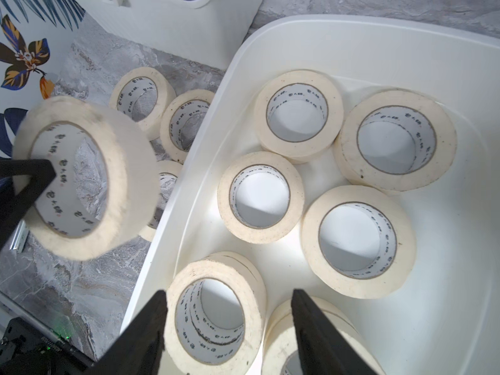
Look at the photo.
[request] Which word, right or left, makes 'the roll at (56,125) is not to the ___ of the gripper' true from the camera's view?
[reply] Right
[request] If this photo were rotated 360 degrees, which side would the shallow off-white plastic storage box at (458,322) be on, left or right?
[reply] Right
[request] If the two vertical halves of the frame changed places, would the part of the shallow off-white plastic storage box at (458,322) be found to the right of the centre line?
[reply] No
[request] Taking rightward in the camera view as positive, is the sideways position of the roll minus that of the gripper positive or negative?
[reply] Negative
